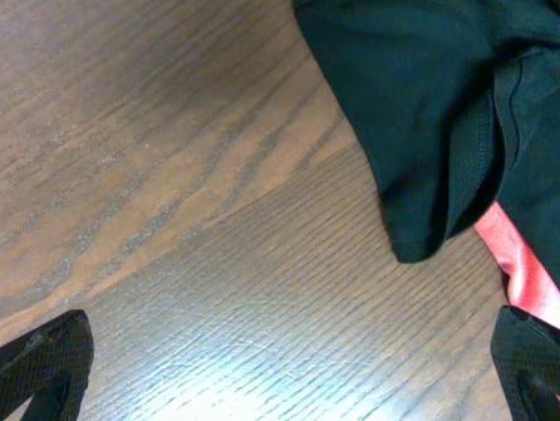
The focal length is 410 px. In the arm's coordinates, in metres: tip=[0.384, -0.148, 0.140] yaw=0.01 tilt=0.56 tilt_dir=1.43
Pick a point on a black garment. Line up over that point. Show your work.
Black garment: pixel (509, 73)
Spot straight below the gripper: (267, 282)
Offset right in the picture ≈ 0.138 m
Offset up in the picture ≈ 0.122 m
Picture right, in the arm's axes = (cos(yaw), sin(yaw)) = (cos(0.01), sin(0.01)) = (1.000, 0.010)
Picture up, in the arm's axes = (-sin(yaw), cos(yaw)) = (-0.010, 1.000)
Move = offset right * picture right + offset up * picture up = 0.138 * (1.000, 0.010) + 0.122 * (-0.010, 1.000) = (0.137, 0.123) m
Target = tip + move = (0.384, -0.148) + (0.137, 0.123) = (0.521, -0.025) m
Length of the move = sqrt(0.137^2 + 0.123^2) = 0.184 m
Lined up before the move (within 0.02 m)? 0.184 >= 0.02, so no
